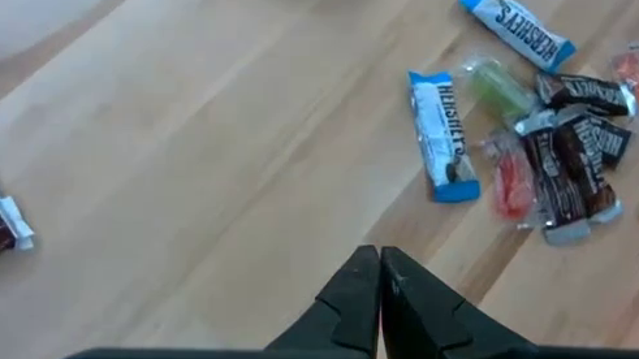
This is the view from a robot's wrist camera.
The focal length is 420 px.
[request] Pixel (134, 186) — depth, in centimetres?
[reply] Approx. 26.9cm.
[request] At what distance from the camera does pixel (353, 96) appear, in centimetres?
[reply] Approx. 29.7cm.
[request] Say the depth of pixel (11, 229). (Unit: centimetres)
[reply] Approx. 24.8cm.
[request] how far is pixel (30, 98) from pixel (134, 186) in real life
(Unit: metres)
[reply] Approx. 0.086m.
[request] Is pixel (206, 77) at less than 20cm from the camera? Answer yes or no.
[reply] No.
